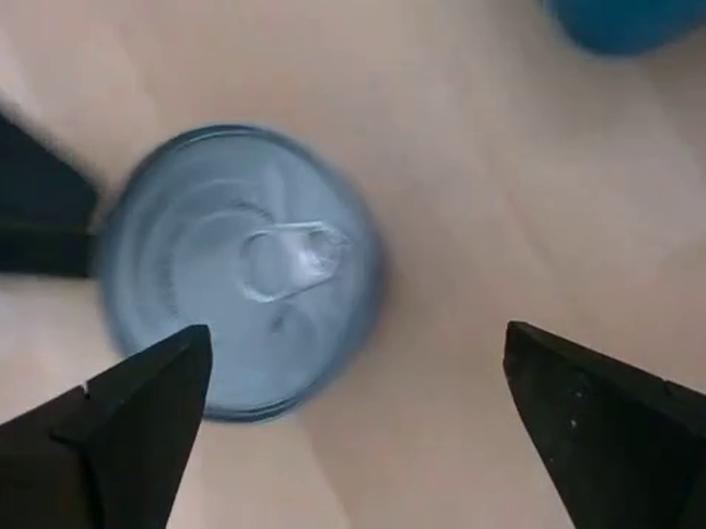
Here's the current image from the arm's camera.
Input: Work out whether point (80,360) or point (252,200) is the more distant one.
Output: Point (80,360)
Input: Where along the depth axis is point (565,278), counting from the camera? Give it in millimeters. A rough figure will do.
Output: Approximately 146 mm
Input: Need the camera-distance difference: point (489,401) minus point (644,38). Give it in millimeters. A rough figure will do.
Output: Approximately 21 mm
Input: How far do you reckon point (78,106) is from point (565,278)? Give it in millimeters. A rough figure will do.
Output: Approximately 193 mm
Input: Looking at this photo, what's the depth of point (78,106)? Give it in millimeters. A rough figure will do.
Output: Approximately 186 mm
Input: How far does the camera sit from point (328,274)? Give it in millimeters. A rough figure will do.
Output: Approximately 151 mm
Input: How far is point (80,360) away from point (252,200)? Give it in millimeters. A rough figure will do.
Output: Approximately 104 mm
